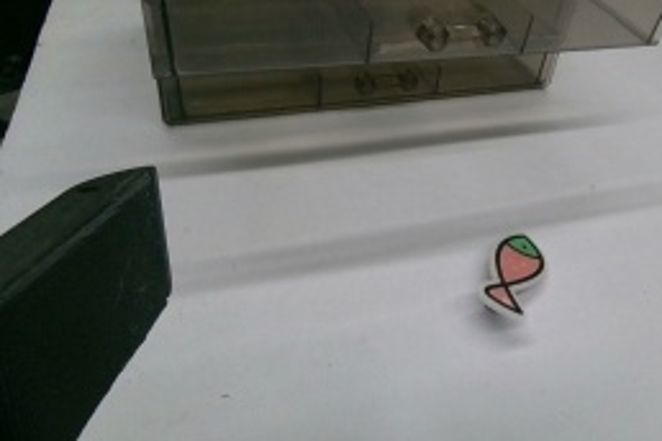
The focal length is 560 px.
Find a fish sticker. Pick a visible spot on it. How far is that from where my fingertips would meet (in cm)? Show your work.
Where the fingertips would meet: pixel (450, 192), depth: about 11.2 cm
Fish sticker: pixel (519, 260), depth: about 23.5 cm
Ahead = object depth - fingertip depth = 23.5 - 11.2 = 12.3 cm
Right of the fingertips: about 4.0 cm
Down from the fingertips: about 3.1 cm
Distance = sqrt(ahead^2 + right^2 + down^2) = sqrt(12.3^2 + 4.0^2 + 3.1^2) = 13.3 cm
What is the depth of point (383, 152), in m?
0.291
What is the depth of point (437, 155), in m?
0.295
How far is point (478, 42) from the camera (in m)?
0.221
